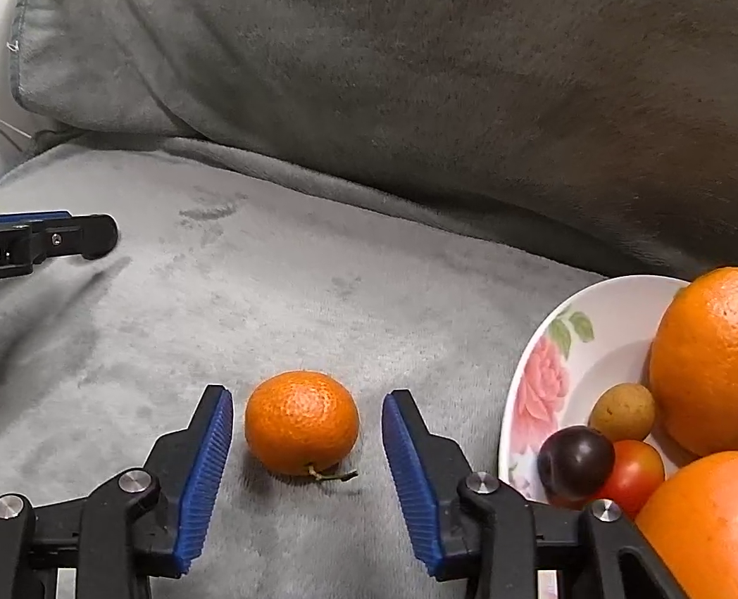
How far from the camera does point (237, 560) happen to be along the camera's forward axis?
118 mm

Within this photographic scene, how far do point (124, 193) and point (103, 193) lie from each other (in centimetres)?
2.0

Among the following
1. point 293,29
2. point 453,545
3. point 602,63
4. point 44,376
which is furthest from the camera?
point 293,29

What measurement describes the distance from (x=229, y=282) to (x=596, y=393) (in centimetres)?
17.1

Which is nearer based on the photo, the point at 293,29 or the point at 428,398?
the point at 428,398

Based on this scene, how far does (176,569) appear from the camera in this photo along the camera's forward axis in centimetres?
5.8

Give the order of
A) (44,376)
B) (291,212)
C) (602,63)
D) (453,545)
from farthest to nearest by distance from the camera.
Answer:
(291,212) > (44,376) > (602,63) > (453,545)

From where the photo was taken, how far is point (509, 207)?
21.7 centimetres

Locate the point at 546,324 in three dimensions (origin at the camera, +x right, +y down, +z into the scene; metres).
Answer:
(0.066, 0.009, 0.150)

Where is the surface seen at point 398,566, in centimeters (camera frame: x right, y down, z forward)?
(1.2, 8.5, 12.0)

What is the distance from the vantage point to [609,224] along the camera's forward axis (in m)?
0.189

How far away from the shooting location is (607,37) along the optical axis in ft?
0.422

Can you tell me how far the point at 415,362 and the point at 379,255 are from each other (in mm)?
64

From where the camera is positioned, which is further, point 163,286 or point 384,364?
point 163,286

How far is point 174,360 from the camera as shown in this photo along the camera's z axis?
0.171 metres

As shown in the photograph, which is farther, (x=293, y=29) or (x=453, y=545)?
(x=293, y=29)

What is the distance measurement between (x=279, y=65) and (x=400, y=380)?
6.72 inches

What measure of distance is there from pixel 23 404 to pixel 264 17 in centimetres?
22.6

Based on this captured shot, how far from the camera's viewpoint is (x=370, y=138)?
0.218 meters

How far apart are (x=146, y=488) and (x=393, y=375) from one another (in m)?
0.114

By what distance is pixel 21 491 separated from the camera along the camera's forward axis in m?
0.120

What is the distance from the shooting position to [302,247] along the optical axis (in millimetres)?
219

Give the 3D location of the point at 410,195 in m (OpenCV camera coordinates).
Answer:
(0.025, -0.059, 0.242)
